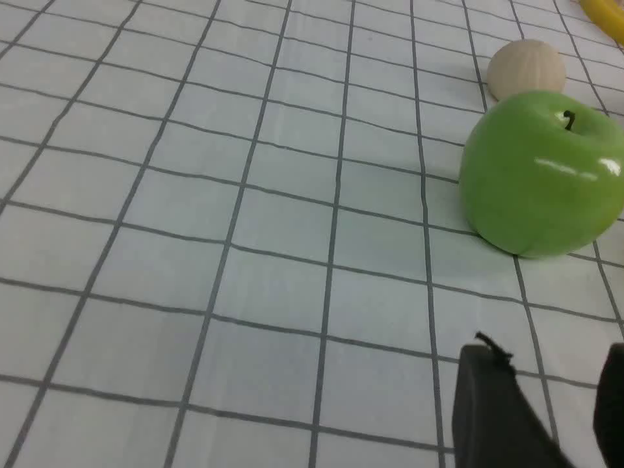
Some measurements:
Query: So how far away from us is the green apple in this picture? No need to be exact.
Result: 0.26 m
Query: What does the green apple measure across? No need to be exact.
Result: 0.08 m
